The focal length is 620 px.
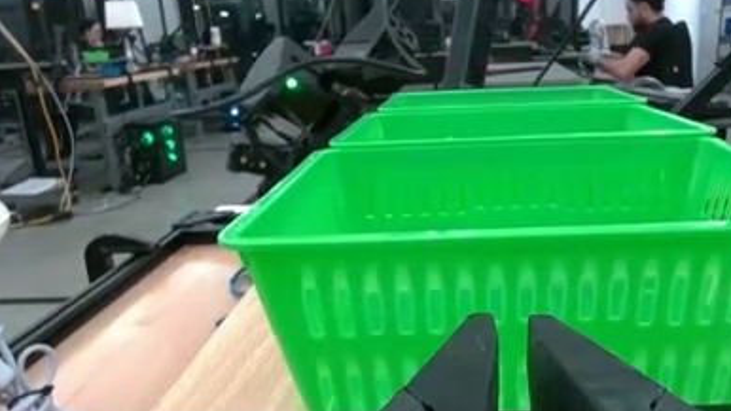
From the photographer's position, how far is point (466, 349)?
8.7 centimetres

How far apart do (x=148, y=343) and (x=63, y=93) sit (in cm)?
363.6

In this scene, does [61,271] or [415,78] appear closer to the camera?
[415,78]

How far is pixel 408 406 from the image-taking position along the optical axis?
0.070m

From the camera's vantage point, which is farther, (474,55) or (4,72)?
(4,72)

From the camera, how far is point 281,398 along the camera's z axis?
434 millimetres

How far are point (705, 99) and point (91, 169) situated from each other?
12.369ft

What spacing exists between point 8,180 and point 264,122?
12.552 feet

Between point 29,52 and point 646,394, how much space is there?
166.43 inches

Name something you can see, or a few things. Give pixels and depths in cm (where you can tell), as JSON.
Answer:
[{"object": "wooden table", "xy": [150, 353], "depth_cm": 52.0}, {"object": "seated person", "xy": [652, 36]}]

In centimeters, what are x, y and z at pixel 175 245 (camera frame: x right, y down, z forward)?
(-22.0, 4.8, 76.4)

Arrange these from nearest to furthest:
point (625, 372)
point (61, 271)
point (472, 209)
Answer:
point (625, 372) → point (472, 209) → point (61, 271)

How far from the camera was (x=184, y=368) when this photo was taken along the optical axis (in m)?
0.491

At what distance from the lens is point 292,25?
4779 mm

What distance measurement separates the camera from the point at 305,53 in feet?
2.024

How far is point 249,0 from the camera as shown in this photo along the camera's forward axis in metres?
4.754

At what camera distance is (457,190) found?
1.277ft

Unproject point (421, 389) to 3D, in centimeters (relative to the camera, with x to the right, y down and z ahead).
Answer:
(0.7, 2.3, 7.4)
